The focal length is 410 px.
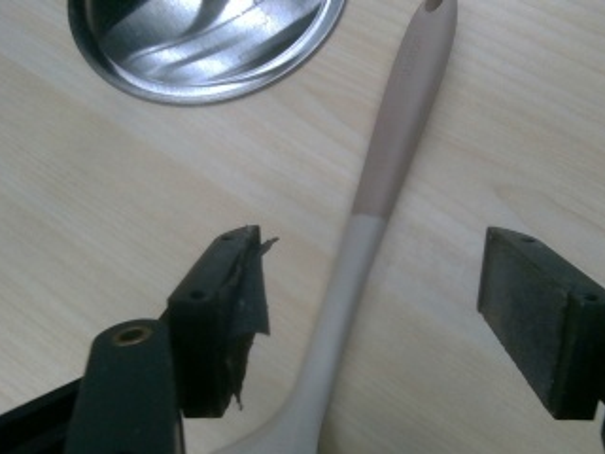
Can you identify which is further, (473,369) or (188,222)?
(188,222)

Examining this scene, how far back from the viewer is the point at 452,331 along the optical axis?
16.6 centimetres

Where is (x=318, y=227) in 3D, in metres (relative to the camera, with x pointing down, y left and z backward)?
(0.000, -0.008, -0.184)

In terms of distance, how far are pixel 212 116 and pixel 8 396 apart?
152 millimetres

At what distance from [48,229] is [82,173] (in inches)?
1.20

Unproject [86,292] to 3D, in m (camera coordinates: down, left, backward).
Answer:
(0.029, 0.096, -0.190)

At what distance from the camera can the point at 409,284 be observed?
6.83 inches

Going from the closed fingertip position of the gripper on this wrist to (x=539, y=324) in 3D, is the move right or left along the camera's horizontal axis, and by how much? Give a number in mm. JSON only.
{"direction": "right", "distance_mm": 28}

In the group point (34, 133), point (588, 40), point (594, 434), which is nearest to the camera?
point (594, 434)

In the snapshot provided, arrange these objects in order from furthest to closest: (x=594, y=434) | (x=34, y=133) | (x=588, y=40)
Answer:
(x=34, y=133), (x=588, y=40), (x=594, y=434)

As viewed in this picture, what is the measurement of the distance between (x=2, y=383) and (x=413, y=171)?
0.202 m

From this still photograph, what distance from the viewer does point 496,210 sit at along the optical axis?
0.177 meters

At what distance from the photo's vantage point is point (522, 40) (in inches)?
7.69

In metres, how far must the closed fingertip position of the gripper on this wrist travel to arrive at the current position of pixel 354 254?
0.066

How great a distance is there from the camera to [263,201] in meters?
0.190

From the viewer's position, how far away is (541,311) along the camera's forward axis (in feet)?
0.245

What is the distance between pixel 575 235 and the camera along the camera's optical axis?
17.0 cm

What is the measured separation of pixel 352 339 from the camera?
0.561 feet

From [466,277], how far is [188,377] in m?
0.135

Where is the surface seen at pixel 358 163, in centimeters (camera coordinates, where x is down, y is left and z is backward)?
(-2.9, -2.6, -19.0)

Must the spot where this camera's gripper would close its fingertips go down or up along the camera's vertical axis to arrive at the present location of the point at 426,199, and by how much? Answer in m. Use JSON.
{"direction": "up", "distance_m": 0.021}

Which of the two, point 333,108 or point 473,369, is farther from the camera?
point 333,108

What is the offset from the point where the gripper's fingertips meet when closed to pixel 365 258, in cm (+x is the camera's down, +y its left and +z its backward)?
(0.5, -1.0, -6.5)

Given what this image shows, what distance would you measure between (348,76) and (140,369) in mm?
176

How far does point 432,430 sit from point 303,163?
0.414 feet

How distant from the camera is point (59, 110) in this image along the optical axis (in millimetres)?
216
